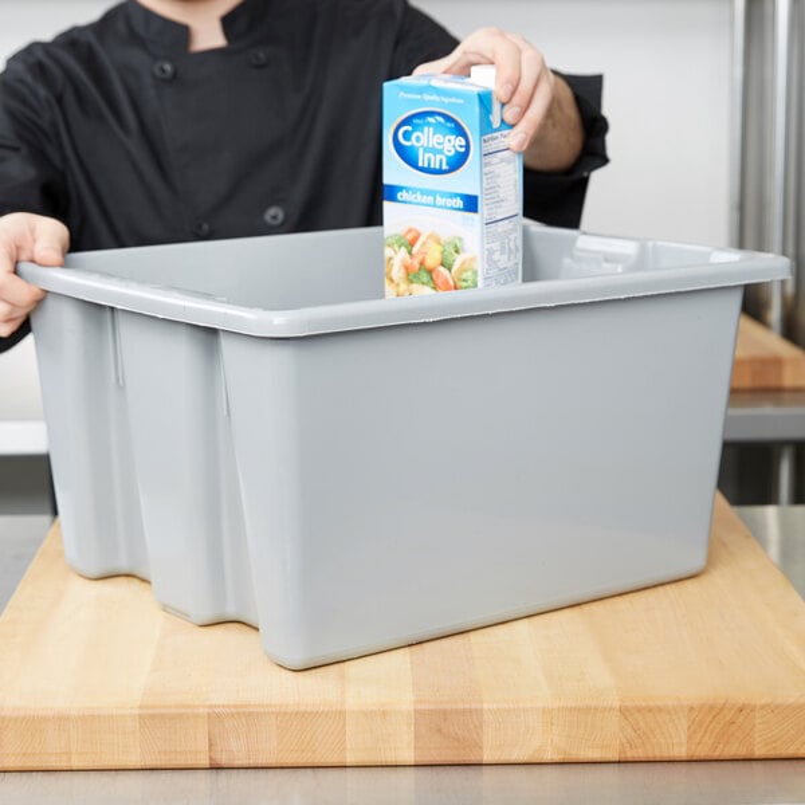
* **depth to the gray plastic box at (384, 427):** 5 ft.
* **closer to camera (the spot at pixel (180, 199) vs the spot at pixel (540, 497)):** The spot at pixel (540, 497).
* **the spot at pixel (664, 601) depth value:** 6 ft.
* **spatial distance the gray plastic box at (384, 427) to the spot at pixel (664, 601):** 1 ft.
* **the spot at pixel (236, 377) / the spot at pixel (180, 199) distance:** 3 ft.
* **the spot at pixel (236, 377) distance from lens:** 5 ft.
